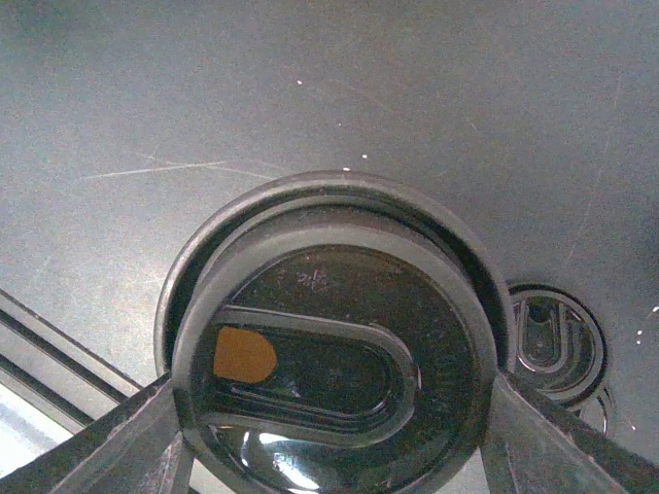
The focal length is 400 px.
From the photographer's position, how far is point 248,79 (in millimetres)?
319

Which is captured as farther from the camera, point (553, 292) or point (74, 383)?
point (74, 383)

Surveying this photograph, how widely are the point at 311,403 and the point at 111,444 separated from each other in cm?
4.2

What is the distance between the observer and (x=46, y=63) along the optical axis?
13.05 inches

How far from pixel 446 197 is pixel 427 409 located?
0.771 ft

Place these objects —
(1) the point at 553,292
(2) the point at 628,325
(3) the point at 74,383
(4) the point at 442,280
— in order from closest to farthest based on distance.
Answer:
(4) the point at 442,280 → (1) the point at 553,292 → (2) the point at 628,325 → (3) the point at 74,383

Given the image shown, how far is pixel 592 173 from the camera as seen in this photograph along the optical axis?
0.974 feet

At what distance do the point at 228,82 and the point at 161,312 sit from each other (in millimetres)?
268

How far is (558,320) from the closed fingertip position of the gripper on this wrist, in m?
0.226

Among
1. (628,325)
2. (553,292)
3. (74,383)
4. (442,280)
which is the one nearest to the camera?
(442,280)

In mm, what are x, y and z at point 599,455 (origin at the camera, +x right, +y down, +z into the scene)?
(40, 30, 58)

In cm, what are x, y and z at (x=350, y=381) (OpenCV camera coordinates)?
(0.6, 3.0, 9.1)

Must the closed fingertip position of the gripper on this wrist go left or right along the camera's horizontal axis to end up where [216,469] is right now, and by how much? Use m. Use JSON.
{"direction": "left", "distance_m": 0.029}

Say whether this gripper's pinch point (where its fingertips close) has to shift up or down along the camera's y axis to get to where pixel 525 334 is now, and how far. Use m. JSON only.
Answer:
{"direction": "down", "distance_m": 0.024}

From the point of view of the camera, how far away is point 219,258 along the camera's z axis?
0.089 m

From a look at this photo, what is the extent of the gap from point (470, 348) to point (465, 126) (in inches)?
10.17

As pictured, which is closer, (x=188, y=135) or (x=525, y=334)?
(x=525, y=334)

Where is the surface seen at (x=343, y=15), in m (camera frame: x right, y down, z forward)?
(0.014, -0.185, 0.318)

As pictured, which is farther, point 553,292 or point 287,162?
point 287,162

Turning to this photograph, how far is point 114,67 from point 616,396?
46.1 cm

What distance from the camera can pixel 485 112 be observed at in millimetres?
305

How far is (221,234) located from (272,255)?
22 mm

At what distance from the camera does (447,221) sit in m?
0.095

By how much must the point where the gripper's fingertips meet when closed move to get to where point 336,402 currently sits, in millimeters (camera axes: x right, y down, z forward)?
(0, 2, -3)

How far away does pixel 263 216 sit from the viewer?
9.5cm

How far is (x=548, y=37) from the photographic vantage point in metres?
0.306

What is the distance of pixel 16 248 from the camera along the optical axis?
32.2cm
